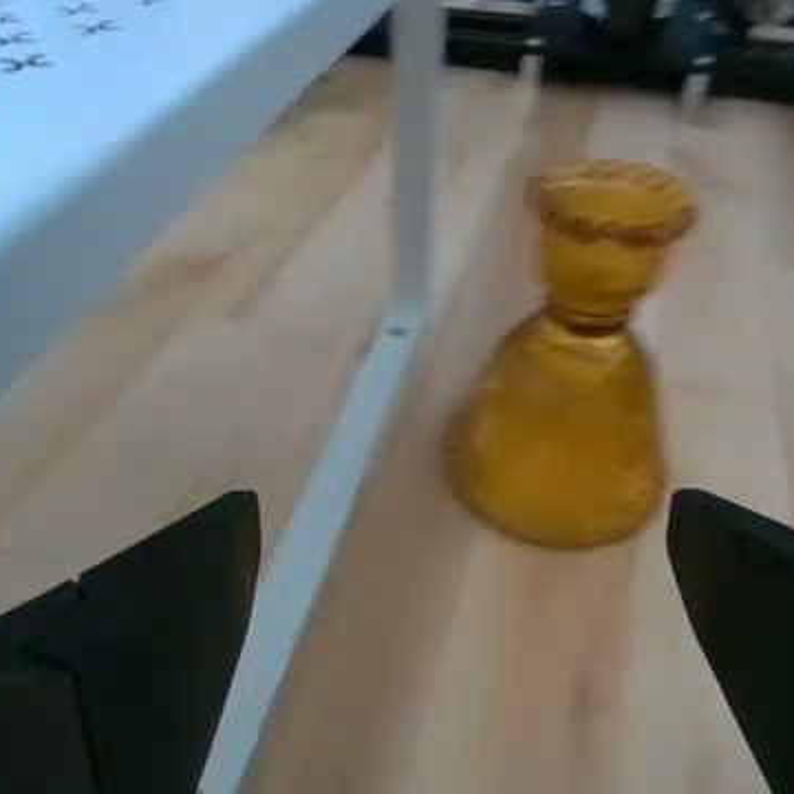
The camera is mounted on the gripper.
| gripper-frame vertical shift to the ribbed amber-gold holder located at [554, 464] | down: 0.029 meters |
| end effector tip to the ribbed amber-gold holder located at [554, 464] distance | 0.096 meters |
